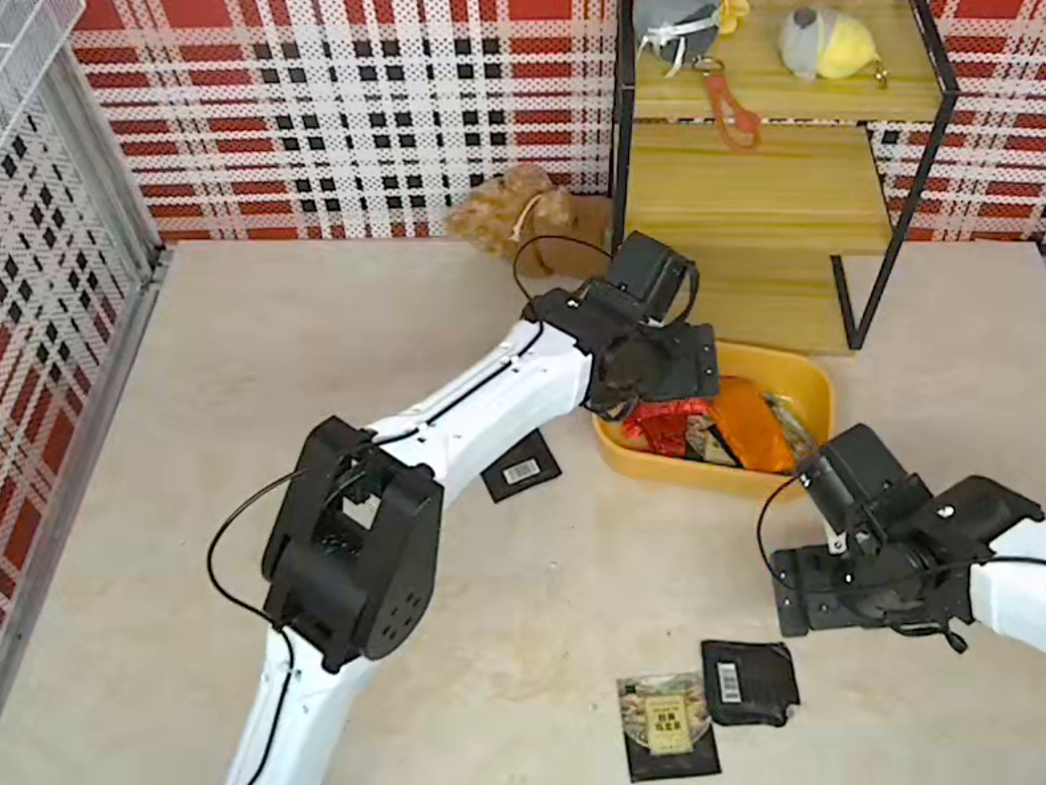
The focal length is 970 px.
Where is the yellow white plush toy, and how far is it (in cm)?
(817, 44), 86.6 cm
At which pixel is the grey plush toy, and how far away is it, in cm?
(676, 9), 87.0 cm
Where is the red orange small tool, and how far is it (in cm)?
(740, 128), 86.2 cm
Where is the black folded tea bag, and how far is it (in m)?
(750, 682), 0.882 m
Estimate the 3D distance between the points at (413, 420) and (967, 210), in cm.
91.2
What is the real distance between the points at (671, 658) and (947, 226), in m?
0.70
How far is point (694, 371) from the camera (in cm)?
87.5
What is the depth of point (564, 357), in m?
0.69
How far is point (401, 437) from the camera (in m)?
0.60
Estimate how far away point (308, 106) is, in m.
1.14
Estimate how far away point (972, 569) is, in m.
0.57
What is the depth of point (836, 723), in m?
0.88
